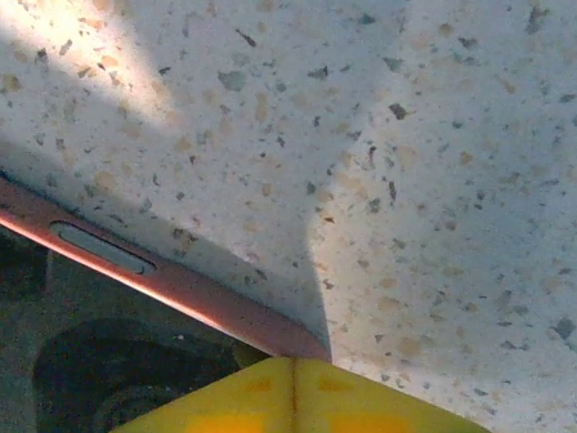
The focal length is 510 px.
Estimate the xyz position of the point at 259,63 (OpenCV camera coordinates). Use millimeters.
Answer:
(-5, -25, 81)

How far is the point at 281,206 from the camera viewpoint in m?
0.091

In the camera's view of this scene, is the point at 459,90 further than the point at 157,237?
No

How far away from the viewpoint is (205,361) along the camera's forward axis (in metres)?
0.100

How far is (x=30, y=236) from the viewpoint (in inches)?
3.49

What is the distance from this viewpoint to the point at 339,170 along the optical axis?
0.086 meters

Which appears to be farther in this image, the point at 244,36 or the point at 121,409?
the point at 121,409

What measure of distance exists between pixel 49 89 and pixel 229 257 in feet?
0.148

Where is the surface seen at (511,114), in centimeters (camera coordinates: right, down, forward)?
(3.4, -1.6, 7.6)

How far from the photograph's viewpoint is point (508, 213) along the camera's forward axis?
0.083m

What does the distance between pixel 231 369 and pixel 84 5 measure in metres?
0.071

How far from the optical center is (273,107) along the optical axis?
0.083 metres

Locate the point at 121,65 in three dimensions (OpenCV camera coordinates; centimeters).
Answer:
(-2.9, -2.6, 8.6)

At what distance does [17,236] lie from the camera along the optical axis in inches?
3.82

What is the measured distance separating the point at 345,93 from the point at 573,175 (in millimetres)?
38

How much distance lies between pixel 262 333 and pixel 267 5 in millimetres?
56

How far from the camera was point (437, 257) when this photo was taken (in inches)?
3.48

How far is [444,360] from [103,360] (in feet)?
0.225

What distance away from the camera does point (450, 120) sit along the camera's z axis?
7.8cm

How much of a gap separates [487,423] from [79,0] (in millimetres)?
109
